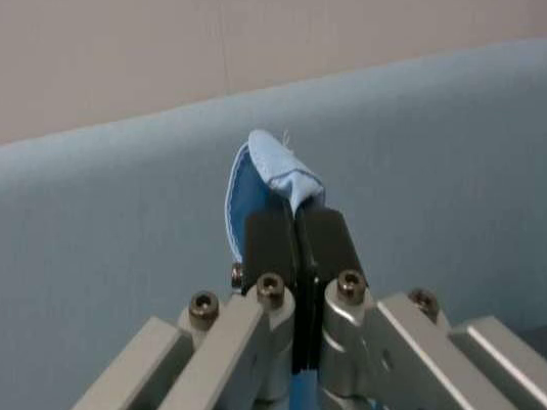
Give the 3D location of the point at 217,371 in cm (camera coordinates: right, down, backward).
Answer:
(-1.1, 2.5, -6.6)

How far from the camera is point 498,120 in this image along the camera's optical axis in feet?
1.784

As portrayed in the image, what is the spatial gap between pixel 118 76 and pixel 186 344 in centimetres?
52.8

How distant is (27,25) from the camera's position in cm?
47.8

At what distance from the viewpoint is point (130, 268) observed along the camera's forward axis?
19.08 inches

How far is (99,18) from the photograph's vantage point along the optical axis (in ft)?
1.620

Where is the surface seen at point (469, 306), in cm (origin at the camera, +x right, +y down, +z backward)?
(34.7, 13.5, -60.4)

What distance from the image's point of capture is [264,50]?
1.794ft

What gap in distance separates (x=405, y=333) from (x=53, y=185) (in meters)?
0.509

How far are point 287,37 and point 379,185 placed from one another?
0.234 meters

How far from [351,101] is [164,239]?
323 millimetres

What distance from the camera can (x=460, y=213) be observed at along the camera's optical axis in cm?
56.1

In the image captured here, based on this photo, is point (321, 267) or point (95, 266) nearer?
point (321, 267)

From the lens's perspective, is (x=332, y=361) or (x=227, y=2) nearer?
(x=332, y=361)

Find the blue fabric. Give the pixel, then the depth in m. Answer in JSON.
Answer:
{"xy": [273, 178], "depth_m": 0.138}

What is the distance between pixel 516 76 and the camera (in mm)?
544

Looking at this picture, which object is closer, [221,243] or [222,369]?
[222,369]

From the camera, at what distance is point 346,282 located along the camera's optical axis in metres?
0.095
